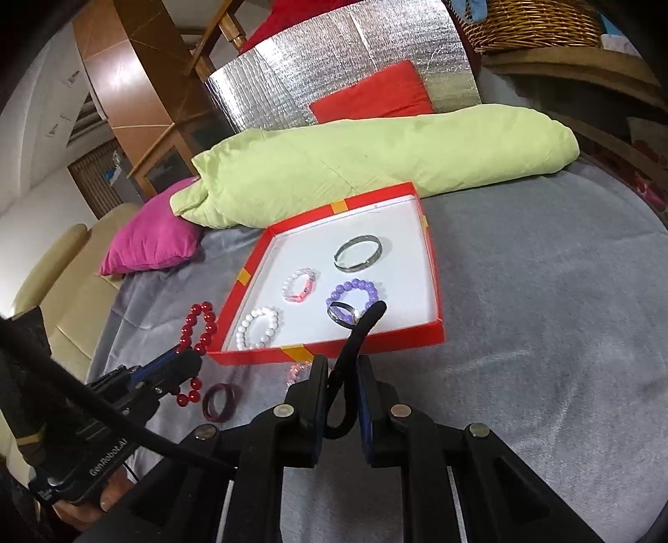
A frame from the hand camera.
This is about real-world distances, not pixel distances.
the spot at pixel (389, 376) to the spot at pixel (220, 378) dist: 0.20 m
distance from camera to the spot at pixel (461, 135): 0.30 m
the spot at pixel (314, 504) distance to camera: 0.14 m
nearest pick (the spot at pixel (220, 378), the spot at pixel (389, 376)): The spot at pixel (389, 376)
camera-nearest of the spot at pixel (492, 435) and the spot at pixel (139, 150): The spot at pixel (492, 435)
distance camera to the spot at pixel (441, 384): 0.17 m
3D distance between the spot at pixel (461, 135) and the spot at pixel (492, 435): 0.40 m
